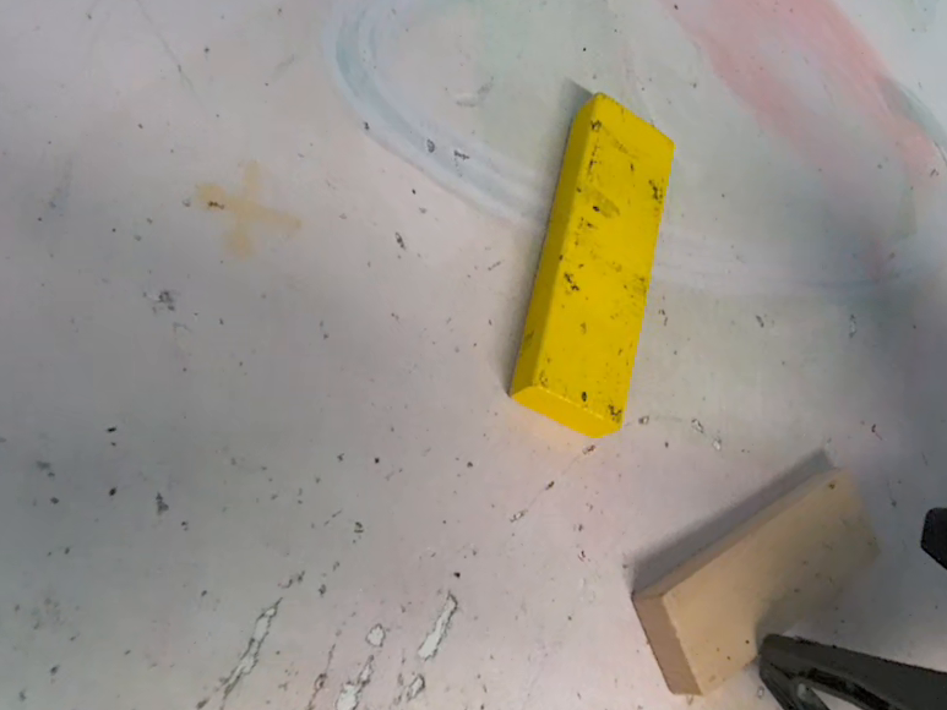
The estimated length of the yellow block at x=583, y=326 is 9 centimetres.
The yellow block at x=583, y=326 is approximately 3 centimetres in width.
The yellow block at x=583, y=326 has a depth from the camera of 23 centimetres.
